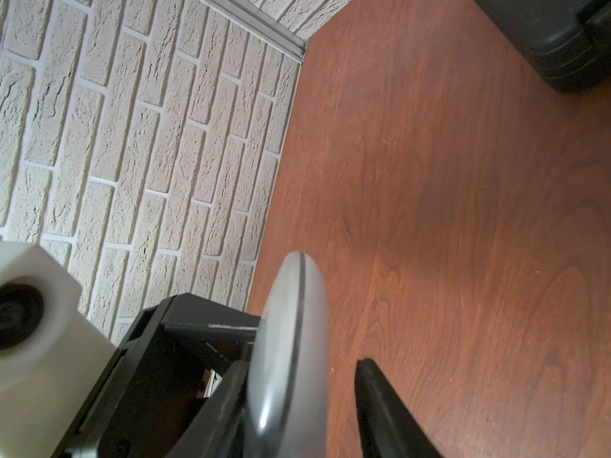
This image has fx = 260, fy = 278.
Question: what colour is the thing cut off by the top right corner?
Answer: black

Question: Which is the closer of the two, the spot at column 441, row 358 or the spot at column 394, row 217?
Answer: I'd say the spot at column 441, row 358.

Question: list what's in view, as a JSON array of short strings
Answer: ["wooden tabletop", "white brick wall", "black gripper fingers", "rounded silver-grey object with a dark seam", "black object in the top right corner", "white part with a dark round opening"]

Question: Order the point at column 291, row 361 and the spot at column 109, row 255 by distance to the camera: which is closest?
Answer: I'd say the point at column 291, row 361.

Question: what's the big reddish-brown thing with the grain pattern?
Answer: a wooden tabletop

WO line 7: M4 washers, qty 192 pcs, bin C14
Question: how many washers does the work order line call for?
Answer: It calls for 192 pcs.

